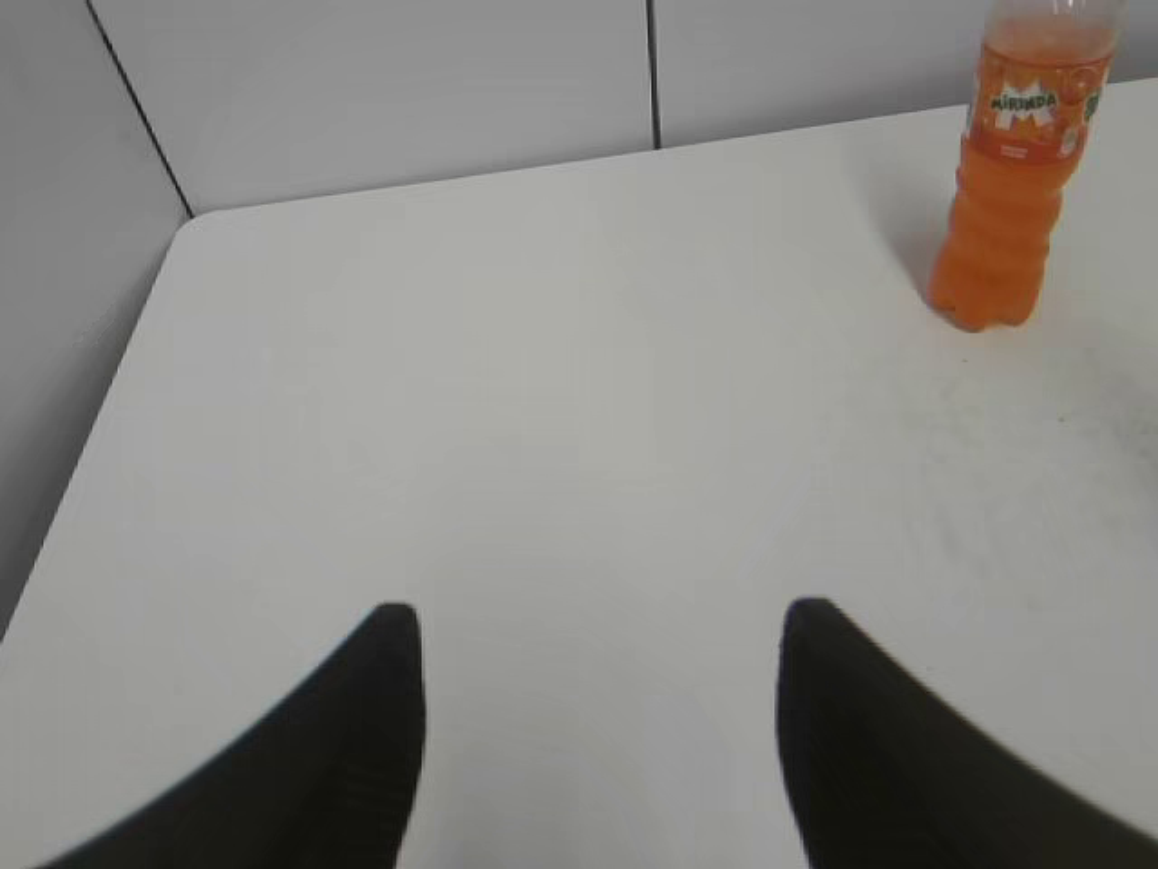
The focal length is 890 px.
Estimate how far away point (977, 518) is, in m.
0.43
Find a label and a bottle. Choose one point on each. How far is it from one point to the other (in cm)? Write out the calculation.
Label: pixel (1032, 109), depth ~ 43.8 cm
Bottle: pixel (1043, 67), depth ~ 42.4 cm
Gap across the image ~ 1.5 cm
Depth gap = 43.8 - 42.4 = 1.4 cm
Straight-line distance = sqrt(gap across the image**2 + depth gap**2) = sqrt(1.5**2 + 1.4**2) = 2.1 cm
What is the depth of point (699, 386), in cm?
52.6
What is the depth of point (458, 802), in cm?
36.6
